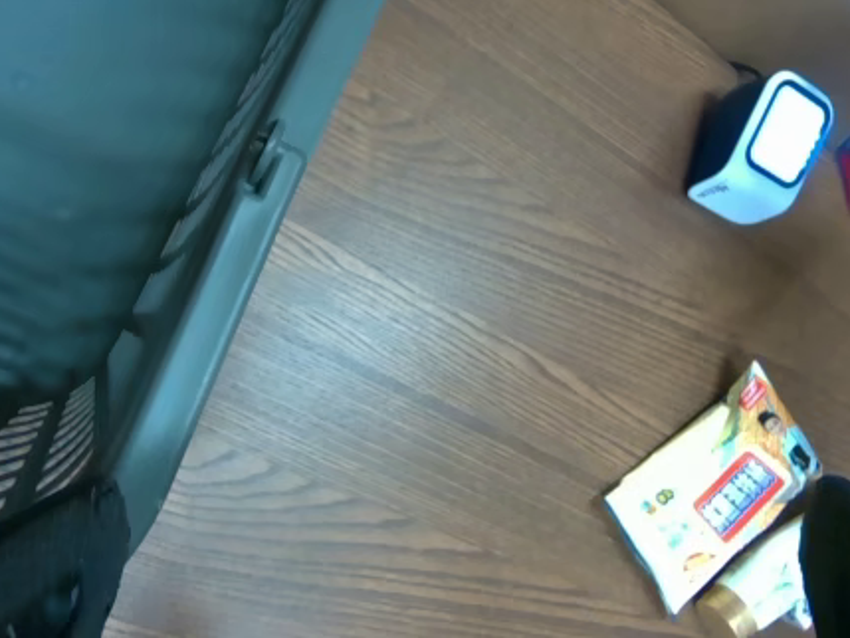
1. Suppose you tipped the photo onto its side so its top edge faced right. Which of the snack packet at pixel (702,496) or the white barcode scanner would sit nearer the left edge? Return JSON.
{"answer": "the snack packet"}
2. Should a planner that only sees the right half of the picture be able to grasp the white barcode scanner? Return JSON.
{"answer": "yes"}
